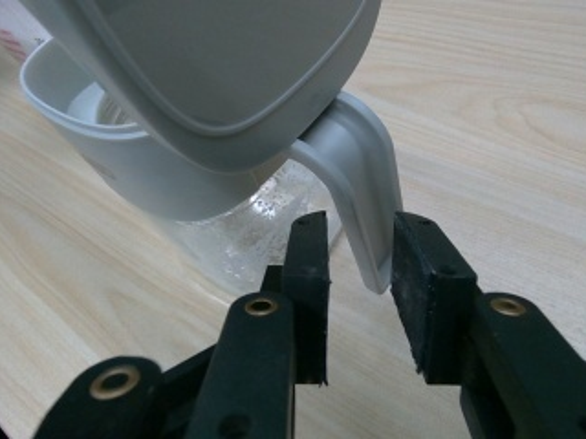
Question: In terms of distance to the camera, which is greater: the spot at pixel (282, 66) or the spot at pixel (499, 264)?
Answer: That's the spot at pixel (499, 264).

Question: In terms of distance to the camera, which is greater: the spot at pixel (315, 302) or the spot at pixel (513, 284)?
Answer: That's the spot at pixel (513, 284).

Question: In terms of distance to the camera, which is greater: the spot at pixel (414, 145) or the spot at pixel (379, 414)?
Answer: That's the spot at pixel (414, 145).

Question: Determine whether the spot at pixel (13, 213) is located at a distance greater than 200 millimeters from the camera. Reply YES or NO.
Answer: YES.

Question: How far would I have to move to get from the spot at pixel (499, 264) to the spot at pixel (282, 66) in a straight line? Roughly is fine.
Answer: The distance is about 128 millimeters.

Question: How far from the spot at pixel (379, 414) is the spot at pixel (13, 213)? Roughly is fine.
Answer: About 243 millimeters apart.

